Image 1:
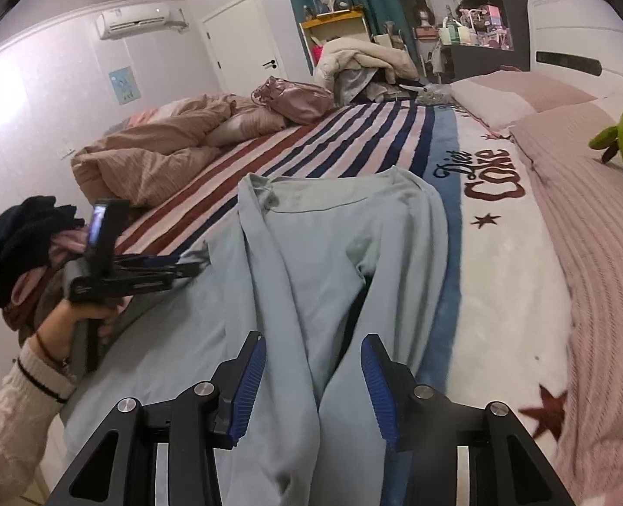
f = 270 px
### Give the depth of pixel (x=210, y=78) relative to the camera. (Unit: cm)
282.1 cm

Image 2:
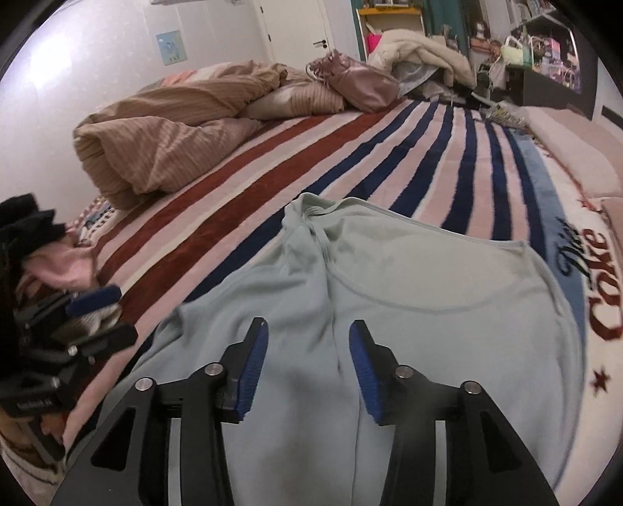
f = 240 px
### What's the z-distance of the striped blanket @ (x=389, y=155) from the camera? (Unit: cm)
41.8 cm

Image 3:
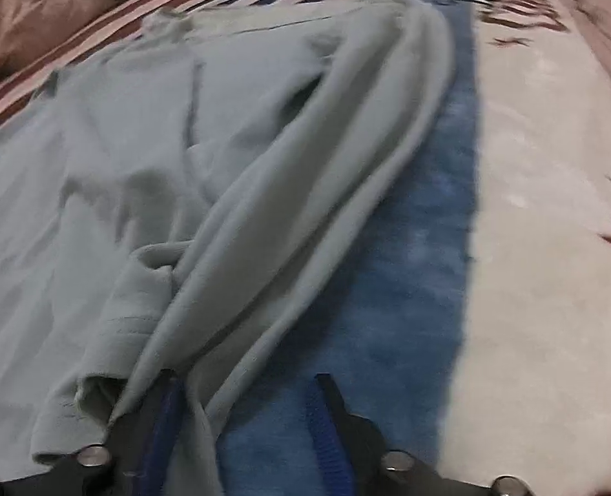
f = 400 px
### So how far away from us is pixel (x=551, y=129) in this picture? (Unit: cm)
19.4 cm

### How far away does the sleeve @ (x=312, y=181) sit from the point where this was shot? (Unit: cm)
16.1 cm

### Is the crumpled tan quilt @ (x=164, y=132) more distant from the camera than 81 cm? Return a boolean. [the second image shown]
False

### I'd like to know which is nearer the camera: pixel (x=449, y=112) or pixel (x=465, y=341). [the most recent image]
Pixel (x=465, y=341)

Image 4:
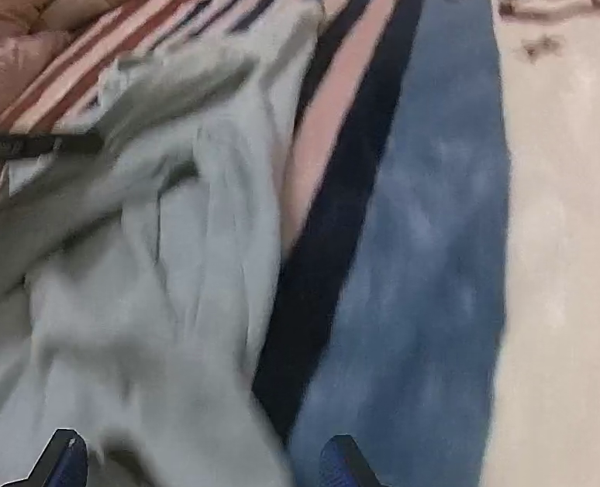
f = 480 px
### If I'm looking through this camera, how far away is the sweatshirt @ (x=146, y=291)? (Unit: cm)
21.8 cm

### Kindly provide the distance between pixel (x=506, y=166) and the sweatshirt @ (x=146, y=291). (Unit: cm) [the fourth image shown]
18.7 cm

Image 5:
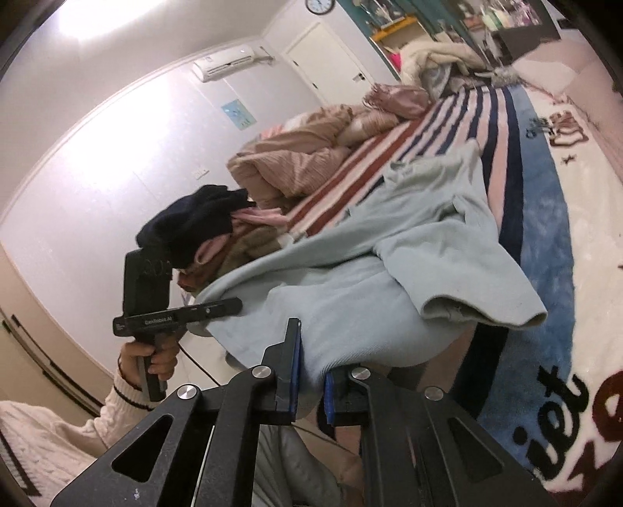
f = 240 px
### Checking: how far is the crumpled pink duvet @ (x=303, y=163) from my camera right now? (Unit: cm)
80.6 cm

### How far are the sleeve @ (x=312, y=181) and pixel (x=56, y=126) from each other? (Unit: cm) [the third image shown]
25.1 cm

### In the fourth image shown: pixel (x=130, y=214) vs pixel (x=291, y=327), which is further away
Pixel (x=130, y=214)

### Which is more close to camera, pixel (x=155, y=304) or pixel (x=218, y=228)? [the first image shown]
Pixel (x=155, y=304)

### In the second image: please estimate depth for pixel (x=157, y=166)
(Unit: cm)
40.3 cm

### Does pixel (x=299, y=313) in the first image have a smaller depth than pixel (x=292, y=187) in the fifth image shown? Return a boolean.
True

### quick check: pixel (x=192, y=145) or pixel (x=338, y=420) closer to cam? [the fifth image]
Pixel (x=338, y=420)

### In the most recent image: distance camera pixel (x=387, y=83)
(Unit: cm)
230.3 cm

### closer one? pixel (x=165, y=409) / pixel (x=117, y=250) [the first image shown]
Pixel (x=165, y=409)

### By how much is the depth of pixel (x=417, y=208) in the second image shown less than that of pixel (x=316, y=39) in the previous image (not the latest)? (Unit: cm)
11.5 cm

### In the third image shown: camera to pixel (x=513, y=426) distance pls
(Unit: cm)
10.1 cm

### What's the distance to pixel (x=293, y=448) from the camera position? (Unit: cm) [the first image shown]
13.2 cm

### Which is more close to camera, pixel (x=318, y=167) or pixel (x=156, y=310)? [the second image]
Pixel (x=156, y=310)

